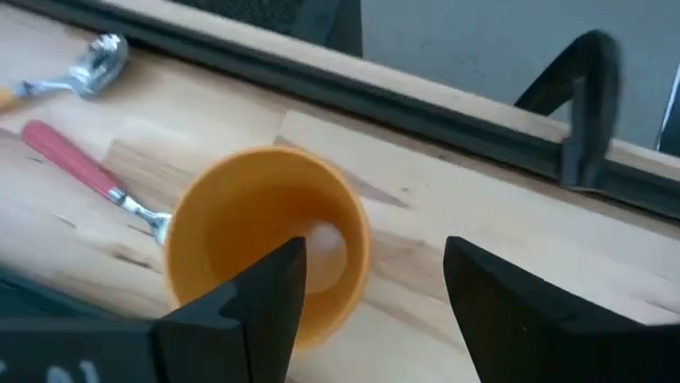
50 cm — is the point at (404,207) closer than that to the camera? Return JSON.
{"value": true}
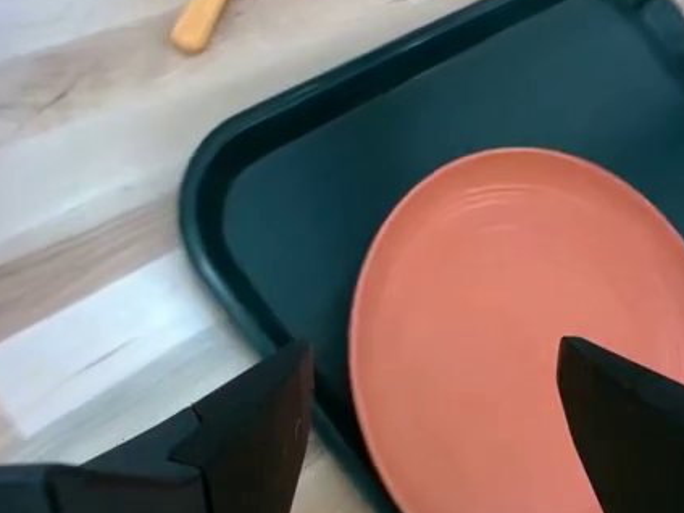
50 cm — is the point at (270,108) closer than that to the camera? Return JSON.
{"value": true}
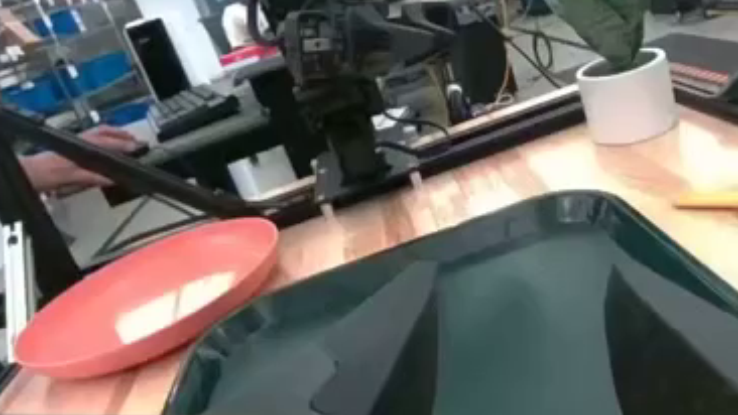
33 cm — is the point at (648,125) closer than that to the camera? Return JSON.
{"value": false}
